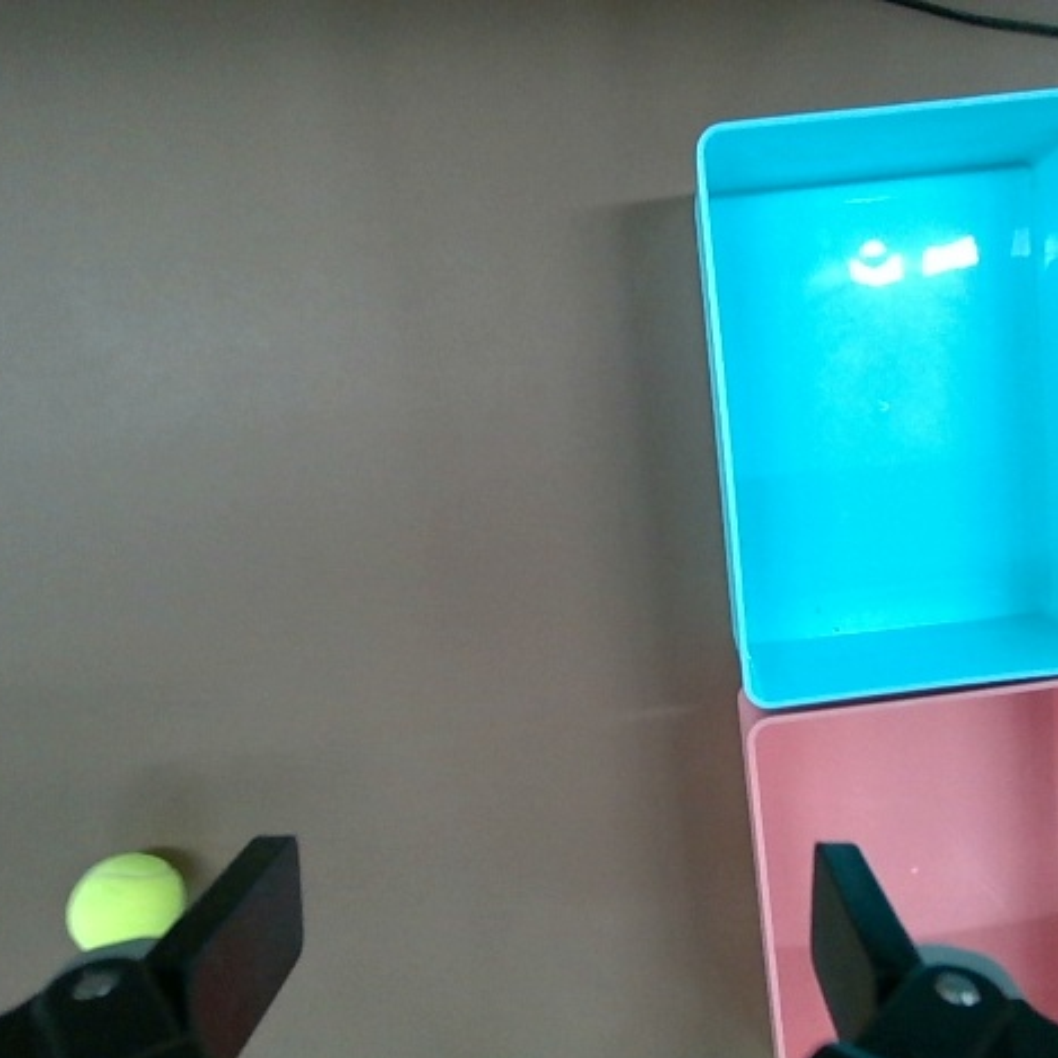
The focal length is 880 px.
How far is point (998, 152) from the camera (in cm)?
51.9
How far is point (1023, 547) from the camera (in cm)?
58.5
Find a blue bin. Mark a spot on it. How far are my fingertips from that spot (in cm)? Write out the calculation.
Where the fingertips would meet: at (564, 862), depth ≈ 16.4 cm
Blue bin: at (923, 271), depth ≈ 55.9 cm
Forward = object depth - fingertip depth = 55.9 - 16.4 = 39.5 cm
Right of the fingertips ≈ 20.5 cm
Down from the fingertips ≈ -23.6 cm
Total distance = sqrt(forward^2 + right^2 + down^2) = sqrt(39.5^2 + 20.5^2 + (-23.6)^2) = 50.4 cm
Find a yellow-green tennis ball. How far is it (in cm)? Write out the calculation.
Position in the image: (127, 896)
Opposite edges: (115, 855), (132, 939)
Apparent span = sqrt((132 - 115)^2 + (939 - 855)^2) = 86 px
Physical span ≈ 5.7 cm
Depth = focal length * physical span / apparent span = 880 * 5.7 / 86 = 58.3 cm
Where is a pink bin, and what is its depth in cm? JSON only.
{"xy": [1000, 806], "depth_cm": 61.0}
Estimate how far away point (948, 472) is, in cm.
57.8
